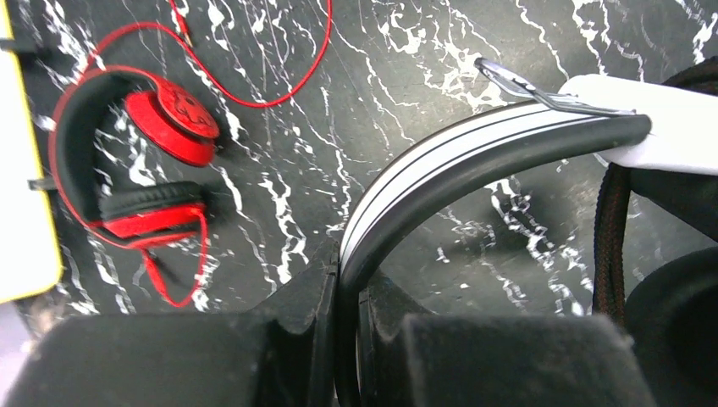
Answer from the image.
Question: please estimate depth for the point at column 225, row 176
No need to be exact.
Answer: about 0.38 metres

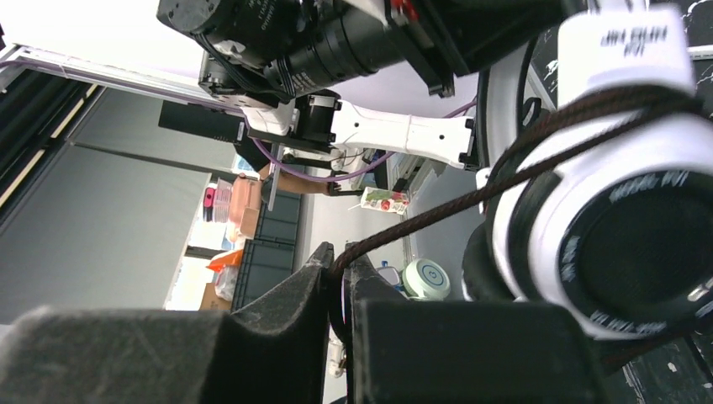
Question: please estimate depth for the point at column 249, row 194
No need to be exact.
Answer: about 2.65 metres

